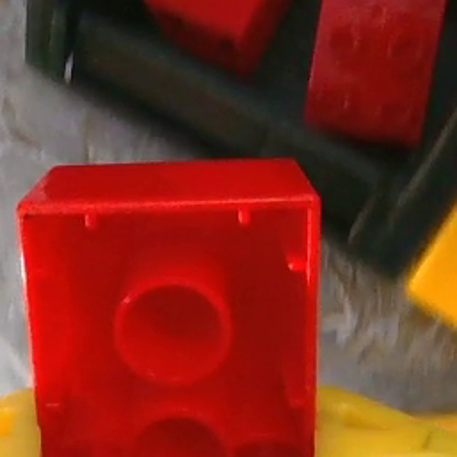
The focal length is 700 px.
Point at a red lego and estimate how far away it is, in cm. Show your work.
Position in the image: (171, 272)
Edges: (34, 376), (315, 376)
Size in pixels = 315 - 34 = 281 px
Physical size ~ 3.0 cm
Depth = focal length * physical size / size in pixels = 700 * 3.0 / 281 = 7.5 cm
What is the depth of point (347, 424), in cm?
7.9
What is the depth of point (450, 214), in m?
0.151
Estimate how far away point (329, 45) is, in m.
0.185
